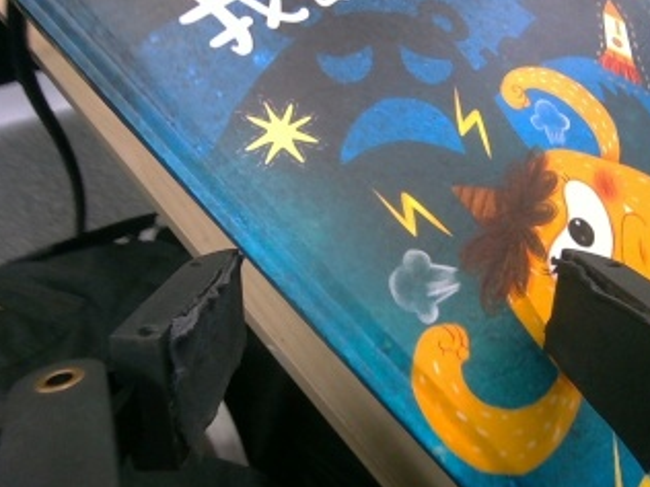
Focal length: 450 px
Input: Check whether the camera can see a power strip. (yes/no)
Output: no
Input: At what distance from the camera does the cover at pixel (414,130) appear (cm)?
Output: About 11.4 centimeters.
